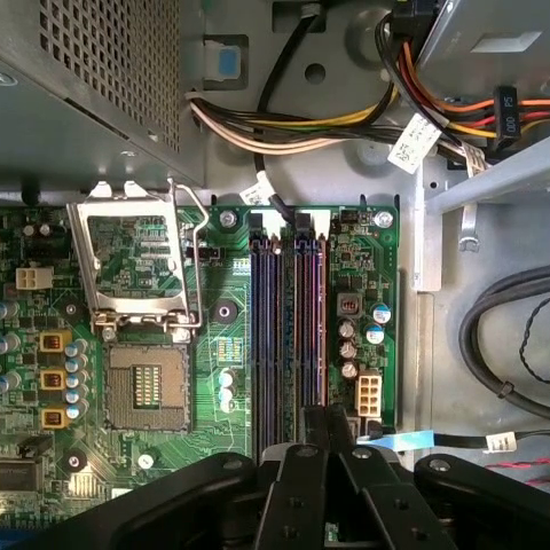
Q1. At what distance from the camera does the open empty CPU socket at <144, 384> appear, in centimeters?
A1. It's about 21.8 centimeters away.

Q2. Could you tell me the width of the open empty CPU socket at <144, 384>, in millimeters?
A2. About 40 millimeters, judging by the image.

